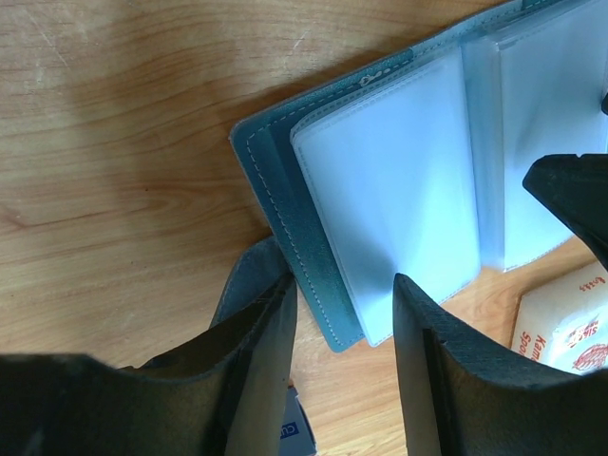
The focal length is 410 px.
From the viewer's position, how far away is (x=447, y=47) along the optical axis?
0.119 meters

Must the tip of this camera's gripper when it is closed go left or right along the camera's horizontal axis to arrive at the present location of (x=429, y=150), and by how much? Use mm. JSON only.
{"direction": "right", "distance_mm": 26}

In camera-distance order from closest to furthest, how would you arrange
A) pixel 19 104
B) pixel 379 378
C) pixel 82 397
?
pixel 82 397
pixel 19 104
pixel 379 378

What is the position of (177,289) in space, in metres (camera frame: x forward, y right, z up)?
(0.139, -0.041, -0.020)

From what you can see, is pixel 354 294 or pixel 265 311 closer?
pixel 265 311

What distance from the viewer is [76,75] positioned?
101mm

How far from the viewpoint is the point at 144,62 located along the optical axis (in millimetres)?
104

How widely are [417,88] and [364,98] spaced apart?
0.018 m

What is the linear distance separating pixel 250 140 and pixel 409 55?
0.053 metres

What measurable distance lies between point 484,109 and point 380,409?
0.166m

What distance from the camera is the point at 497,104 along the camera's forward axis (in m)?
0.123

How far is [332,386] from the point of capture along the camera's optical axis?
0.635ft

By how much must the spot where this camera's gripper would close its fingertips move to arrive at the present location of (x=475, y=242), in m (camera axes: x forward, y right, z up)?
(0.012, 0.055, 0.013)

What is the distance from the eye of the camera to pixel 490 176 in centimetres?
14.0

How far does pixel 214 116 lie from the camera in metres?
0.115

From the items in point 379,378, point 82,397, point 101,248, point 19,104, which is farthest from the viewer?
point 379,378

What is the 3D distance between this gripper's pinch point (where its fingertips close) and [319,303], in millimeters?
12

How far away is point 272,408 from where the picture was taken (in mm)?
98

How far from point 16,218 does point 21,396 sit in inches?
3.80

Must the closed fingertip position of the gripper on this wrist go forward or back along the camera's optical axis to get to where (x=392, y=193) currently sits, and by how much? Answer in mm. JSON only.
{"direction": "back", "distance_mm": 19}

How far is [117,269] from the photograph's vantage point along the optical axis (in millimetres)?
129

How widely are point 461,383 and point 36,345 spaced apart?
0.129m

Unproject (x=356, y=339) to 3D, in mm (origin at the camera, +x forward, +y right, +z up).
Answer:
(167, 22, -46)

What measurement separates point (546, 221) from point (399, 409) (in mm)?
133

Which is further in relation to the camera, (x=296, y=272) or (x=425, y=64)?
(x=296, y=272)

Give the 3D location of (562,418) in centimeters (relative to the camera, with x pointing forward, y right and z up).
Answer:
(3.7, 2.5, -1.8)
